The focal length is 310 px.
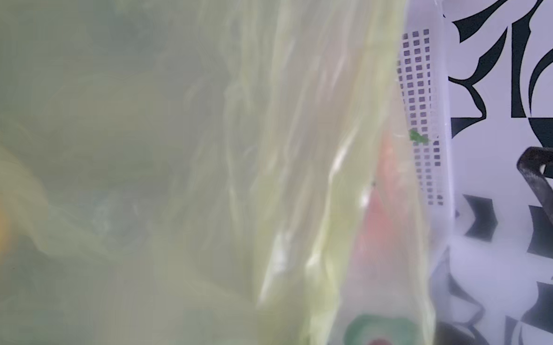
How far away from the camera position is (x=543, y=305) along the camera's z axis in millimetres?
635

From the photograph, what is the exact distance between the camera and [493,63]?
1.907 feet

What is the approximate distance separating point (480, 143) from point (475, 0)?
268 mm

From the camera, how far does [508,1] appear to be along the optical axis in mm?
537

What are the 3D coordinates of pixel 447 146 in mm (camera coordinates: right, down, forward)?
(247, -35, 434)

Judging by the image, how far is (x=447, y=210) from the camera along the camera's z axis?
1.533 ft

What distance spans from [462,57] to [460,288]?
0.523m

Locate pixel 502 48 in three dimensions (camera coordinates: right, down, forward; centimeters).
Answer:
(43.2, -22.2, 56.5)

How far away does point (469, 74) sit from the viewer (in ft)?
2.030

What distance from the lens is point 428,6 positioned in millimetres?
371

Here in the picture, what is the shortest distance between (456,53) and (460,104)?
0.100 meters

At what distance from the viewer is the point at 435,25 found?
38.0 centimetres

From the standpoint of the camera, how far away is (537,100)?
21.43 inches

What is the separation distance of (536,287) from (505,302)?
8.2cm

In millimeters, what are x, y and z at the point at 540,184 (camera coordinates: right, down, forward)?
(165, 7, 186)

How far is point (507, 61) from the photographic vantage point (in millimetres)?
562
